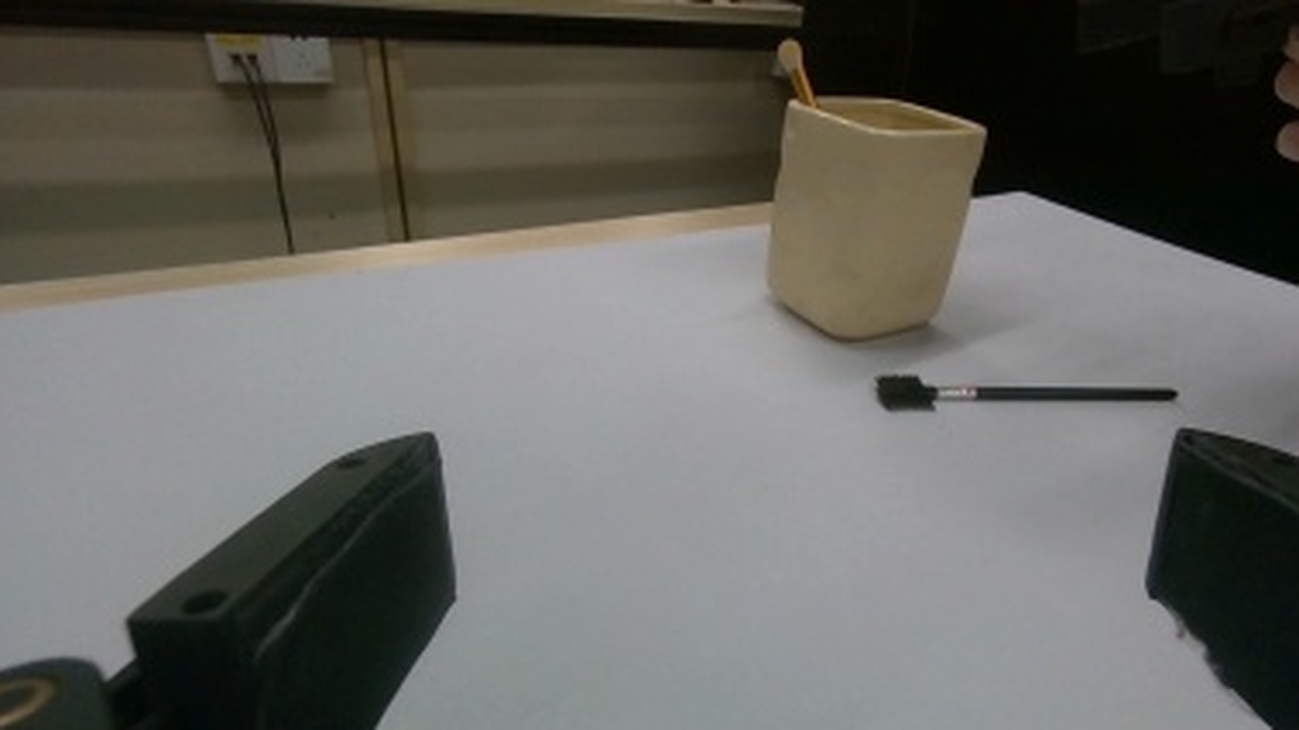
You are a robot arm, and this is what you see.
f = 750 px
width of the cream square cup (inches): 4
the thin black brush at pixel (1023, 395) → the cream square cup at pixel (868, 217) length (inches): 5
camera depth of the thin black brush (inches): 14
